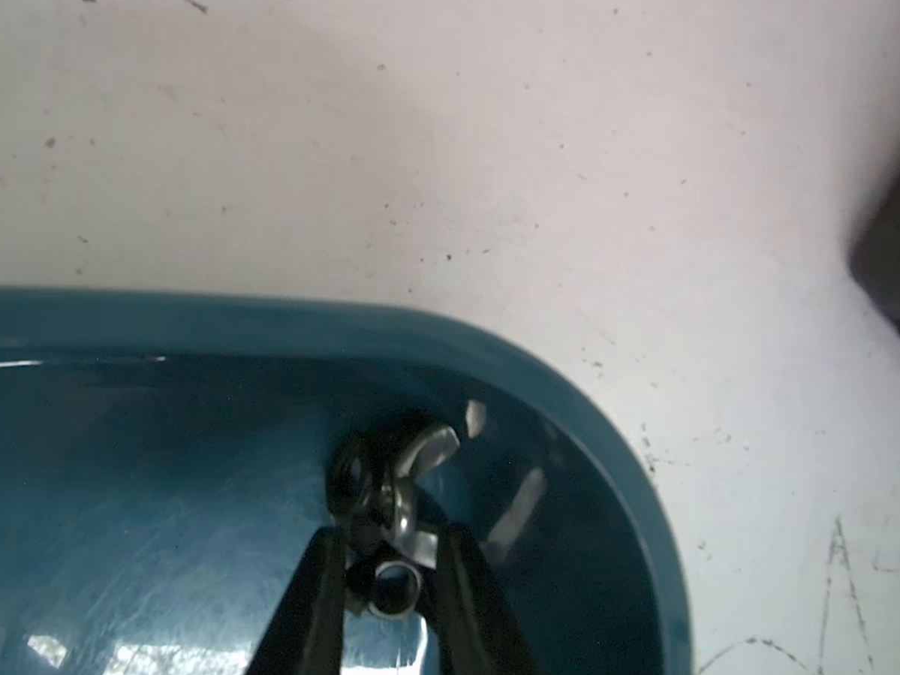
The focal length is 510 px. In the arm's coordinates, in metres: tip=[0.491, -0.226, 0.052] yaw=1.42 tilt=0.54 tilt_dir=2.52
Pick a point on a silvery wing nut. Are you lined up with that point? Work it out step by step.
Silvery wing nut: pixel (394, 589)
Going straight down, the gripper lands at: (372, 514)
Error right in the image ~ 0.007 m
Error up in the image ~ -0.019 m
Image right, in the arm's axes = (cos(yaw), sin(yaw)) = (cos(1.42), sin(1.42)) = (0.150, 0.989)
Image up, in the arm's axes = (-sin(yaw), cos(yaw)) = (-0.989, 0.150)
Move = error right * image right + error up * image up = 0.007 * (0.150, 0.989) + (-0.019) * (-0.989, 0.150) = (0.020, 0.004) m
Target = tip + move = (0.491, -0.226) + (0.020, 0.004) = (0.511, -0.222) m
Distance to move = sqrt(0.020**2 + 0.004**2) = 0.02040 m
Lined up (within 0.02 m)? 0.02040 >= 0.02, so no
